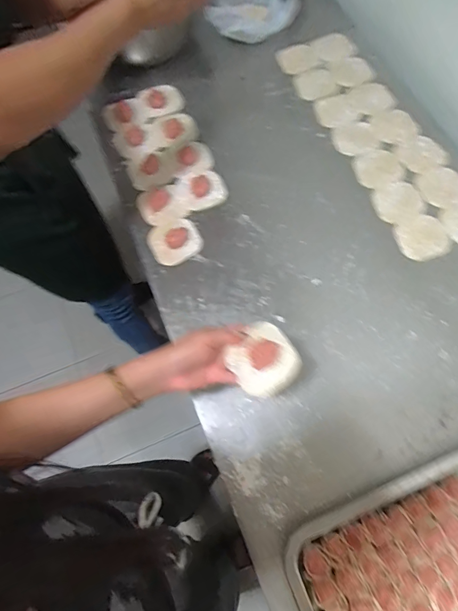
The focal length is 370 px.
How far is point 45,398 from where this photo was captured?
1.275ft

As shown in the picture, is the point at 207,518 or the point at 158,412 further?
the point at 158,412

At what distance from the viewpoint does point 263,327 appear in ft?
1.52

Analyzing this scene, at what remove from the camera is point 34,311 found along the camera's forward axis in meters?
1.72

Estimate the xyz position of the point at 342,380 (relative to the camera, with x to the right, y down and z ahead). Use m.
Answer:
(0.163, 0.109, 0.519)

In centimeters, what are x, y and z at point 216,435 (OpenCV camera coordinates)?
(-1.6, 18.0, 50.8)

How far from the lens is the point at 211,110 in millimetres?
771

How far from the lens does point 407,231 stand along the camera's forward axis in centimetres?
60.8

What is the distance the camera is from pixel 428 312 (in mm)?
543

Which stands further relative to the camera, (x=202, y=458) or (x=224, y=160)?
(x=202, y=458)

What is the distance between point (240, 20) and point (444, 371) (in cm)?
77.8

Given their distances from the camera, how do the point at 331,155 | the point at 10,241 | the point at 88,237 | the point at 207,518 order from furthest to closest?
the point at 207,518
the point at 88,237
the point at 10,241
the point at 331,155

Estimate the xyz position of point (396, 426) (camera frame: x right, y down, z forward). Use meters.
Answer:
(0.229, 0.165, 0.482)

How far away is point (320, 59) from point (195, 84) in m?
0.26

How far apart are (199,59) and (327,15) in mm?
360

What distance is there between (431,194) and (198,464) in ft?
3.35

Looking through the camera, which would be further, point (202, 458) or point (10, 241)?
point (202, 458)

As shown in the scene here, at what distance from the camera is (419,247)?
0.59m

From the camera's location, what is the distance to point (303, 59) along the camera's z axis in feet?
2.53

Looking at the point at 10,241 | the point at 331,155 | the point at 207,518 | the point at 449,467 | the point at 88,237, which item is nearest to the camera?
the point at 449,467

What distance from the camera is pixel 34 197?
72.9 centimetres

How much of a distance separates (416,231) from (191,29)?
59.0 cm

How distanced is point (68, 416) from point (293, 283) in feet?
1.20
